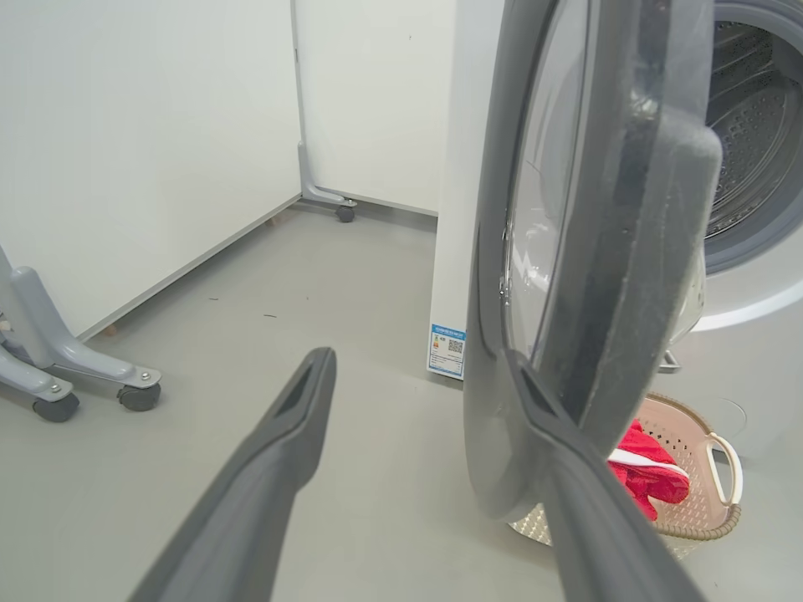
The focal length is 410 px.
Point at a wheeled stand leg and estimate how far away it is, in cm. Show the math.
Position in the image: (73, 356)
Endpoints: (18, 298), (152, 406)
Span in pixels = √((152 − 18)² + (406 − 298)²) = 172 px
Real span ≈ 27.4 cm
Depth = focal length × real span / span in pixels = 410 × 27.4 / 172 = 65.3 cm
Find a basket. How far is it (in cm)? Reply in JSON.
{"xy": [686, 440], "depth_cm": 55.5}
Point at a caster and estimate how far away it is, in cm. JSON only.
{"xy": [53, 410], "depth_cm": 63.8}
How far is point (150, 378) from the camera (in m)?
0.687
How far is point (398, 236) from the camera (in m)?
1.313
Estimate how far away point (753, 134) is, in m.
0.445
